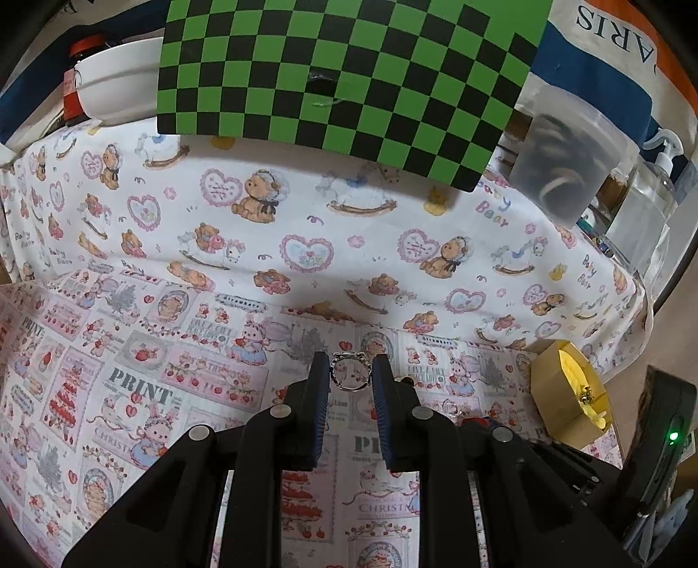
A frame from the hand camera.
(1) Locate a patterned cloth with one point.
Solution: (130, 393)
